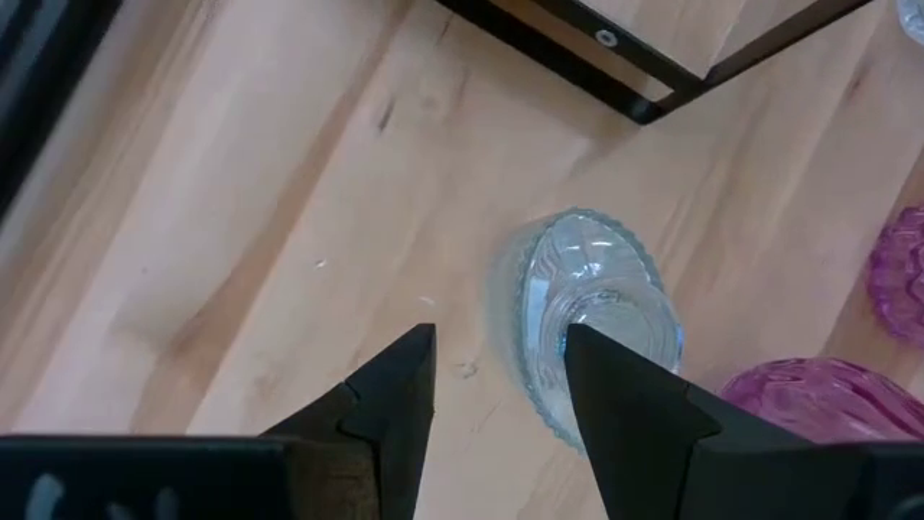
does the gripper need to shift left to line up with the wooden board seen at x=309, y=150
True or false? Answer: True
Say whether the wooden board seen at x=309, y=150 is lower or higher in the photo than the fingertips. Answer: The wooden board seen at x=309, y=150 is higher in the photo.
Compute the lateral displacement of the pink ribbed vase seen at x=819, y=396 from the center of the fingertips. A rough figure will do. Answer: Close to 5 inches to the right.
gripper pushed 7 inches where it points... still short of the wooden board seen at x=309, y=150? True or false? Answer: False
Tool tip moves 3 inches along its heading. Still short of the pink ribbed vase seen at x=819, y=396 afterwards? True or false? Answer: False
